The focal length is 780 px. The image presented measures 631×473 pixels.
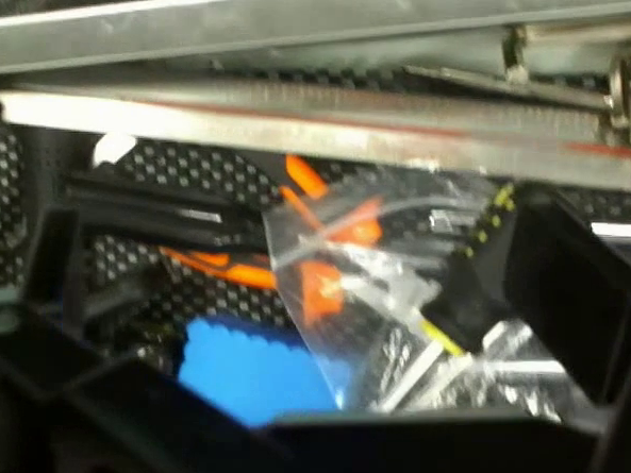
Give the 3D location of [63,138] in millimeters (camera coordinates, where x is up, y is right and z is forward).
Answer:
(44, -114, 339)

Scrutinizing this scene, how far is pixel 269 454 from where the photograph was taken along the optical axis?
8.0cm

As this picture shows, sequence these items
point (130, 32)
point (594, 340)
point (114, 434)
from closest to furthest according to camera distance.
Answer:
point (114, 434) → point (594, 340) → point (130, 32)

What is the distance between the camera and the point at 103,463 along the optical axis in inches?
3.32

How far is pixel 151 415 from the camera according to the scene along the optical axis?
0.276 ft

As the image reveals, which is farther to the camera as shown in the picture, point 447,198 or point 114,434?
point 447,198

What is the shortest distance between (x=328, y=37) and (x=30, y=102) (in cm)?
13.4

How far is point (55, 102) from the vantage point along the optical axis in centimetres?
32.6

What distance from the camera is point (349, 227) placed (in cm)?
34.1

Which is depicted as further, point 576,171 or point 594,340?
point 576,171

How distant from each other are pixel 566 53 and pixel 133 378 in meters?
0.275

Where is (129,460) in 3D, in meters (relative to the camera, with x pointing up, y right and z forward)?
(-0.024, -0.019, 0.080)

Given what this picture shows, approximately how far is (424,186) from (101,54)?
5.70 inches

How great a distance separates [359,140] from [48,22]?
0.135 meters

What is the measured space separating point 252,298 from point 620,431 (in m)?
0.272

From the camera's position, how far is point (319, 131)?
1.090 ft

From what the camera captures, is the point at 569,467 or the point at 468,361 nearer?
the point at 569,467

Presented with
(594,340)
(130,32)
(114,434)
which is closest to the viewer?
(114,434)

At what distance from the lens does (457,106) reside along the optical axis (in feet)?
1.090

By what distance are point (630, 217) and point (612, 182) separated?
1.9cm

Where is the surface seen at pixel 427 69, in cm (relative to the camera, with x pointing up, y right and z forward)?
(6.8, 4.4, 33.0)

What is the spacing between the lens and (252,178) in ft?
1.136

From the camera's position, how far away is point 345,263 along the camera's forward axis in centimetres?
34.1
